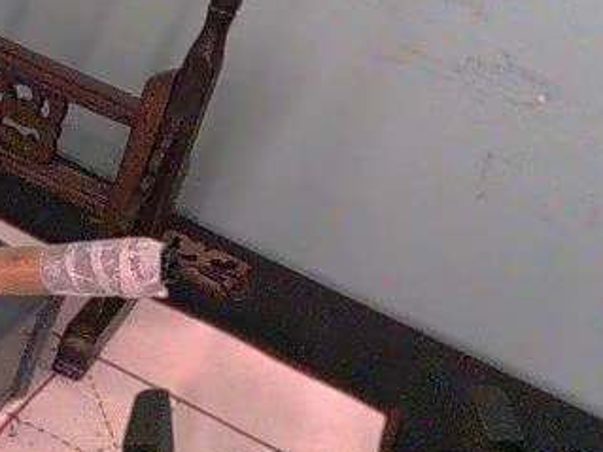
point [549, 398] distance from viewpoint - 17 in.
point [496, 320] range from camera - 17 in.
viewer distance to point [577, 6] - 14 in.
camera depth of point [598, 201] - 16 in.
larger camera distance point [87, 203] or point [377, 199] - Point [377, 199].
